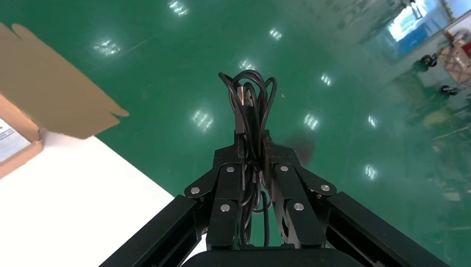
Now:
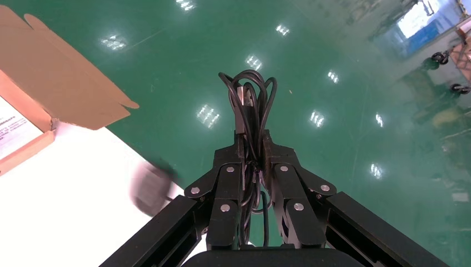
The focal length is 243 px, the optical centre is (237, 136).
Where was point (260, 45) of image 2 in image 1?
[252, 49]
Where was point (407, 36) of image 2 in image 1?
[397, 39]
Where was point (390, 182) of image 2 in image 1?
[383, 183]
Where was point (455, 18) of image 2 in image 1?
[442, 21]
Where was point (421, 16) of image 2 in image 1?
[410, 20]
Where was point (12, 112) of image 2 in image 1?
[0, 123]
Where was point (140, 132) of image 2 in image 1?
[132, 139]
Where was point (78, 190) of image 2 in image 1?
[68, 200]
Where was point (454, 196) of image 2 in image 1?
[446, 195]
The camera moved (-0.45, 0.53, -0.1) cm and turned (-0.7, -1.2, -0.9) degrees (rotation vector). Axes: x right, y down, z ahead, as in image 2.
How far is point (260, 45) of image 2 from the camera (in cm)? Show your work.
In image 1: (252, 49)
Lens distortion: small
Corrected for the turn = (252, 49) rotated by (0.7, 1.2, 0.9) degrees = (259, 46)
Parallax in x = 259 - 260 = -1 px, too small to triangulate
Estimated depth ~ 89.9 cm
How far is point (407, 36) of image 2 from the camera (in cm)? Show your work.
In image 1: (397, 39)
Lens distortion: small
Corrected for the turn = (397, 39) rotated by (0.7, 1.2, 0.9) degrees = (407, 37)
Parallax in y = 37 - 36 = 1 px, too small to triangulate
Estimated depth ~ 207.1 cm
